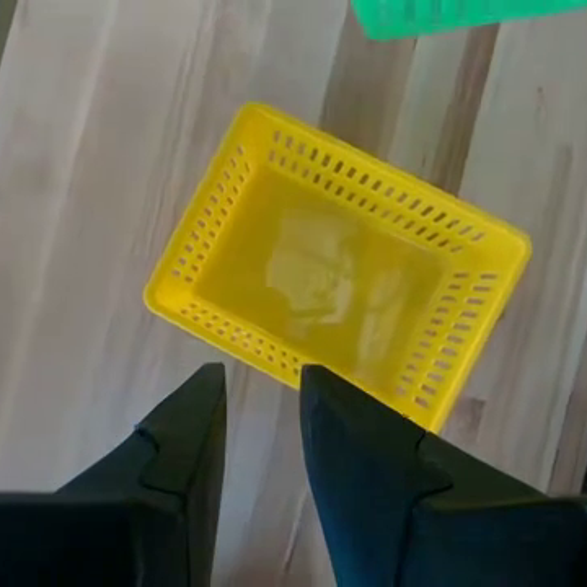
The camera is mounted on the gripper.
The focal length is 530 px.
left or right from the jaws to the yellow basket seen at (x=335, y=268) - Right.
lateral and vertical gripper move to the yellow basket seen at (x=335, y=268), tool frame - 2.1 inches right / 1.3 inches down.
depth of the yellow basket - 12.0 inches.
